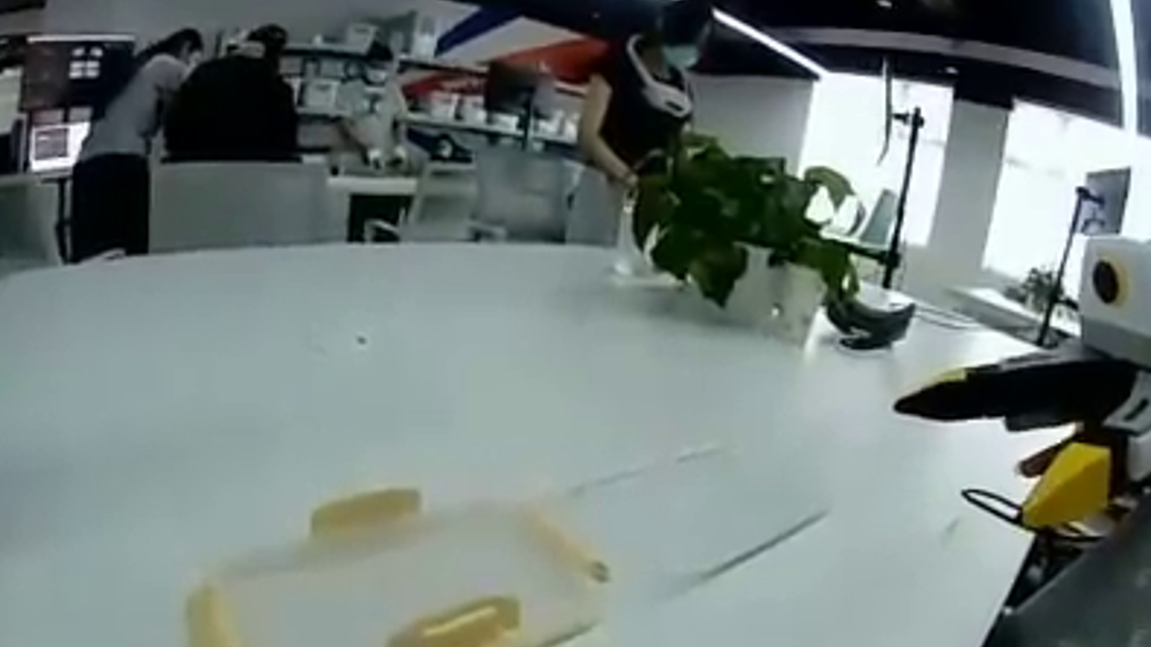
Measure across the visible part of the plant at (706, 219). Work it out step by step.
True size ≈ 26.6 cm
Endpoints: (633, 224), (807, 213)
Apparent size = sqrt((807 - 633)^2 + (224 - 213)^2) = 174 px
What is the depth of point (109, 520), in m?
0.253
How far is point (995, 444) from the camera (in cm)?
63.2
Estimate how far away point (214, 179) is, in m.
1.142
